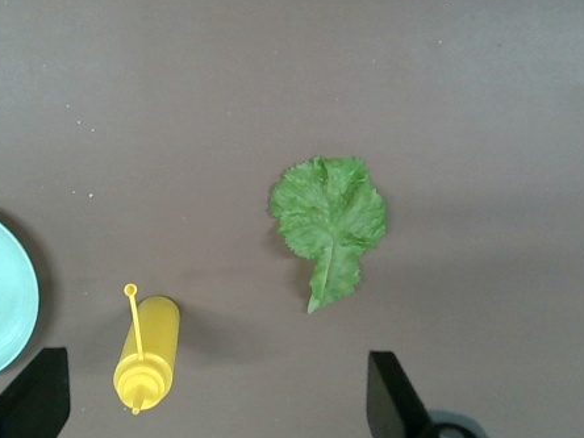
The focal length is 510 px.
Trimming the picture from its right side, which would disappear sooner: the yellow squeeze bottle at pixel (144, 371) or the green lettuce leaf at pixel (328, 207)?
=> the green lettuce leaf
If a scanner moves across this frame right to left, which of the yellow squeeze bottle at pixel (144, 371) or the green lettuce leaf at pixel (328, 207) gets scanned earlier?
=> the green lettuce leaf
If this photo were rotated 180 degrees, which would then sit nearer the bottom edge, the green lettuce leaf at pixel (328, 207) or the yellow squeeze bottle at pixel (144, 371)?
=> the green lettuce leaf
